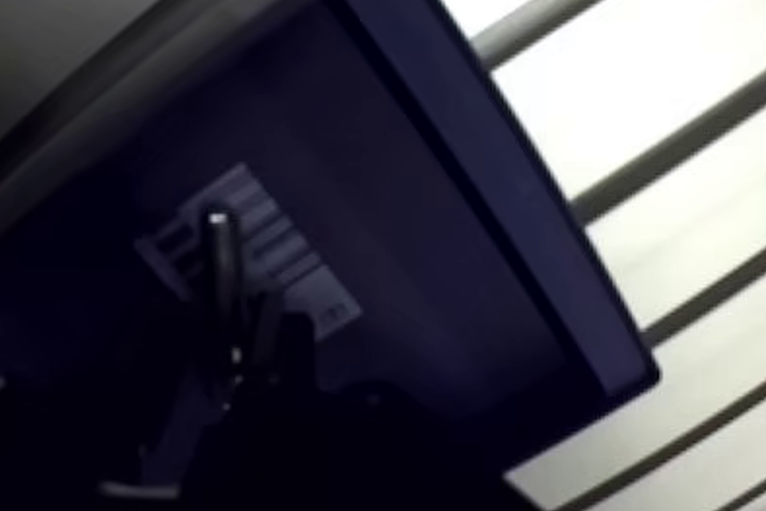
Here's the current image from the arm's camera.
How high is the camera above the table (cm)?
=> About 17.0 centimetres
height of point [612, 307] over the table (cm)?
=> About 2.9 centimetres
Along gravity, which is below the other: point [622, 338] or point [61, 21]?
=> Point [61, 21]
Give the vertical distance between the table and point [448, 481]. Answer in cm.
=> About 8.9 centimetres
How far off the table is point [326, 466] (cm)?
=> About 7.6 centimetres
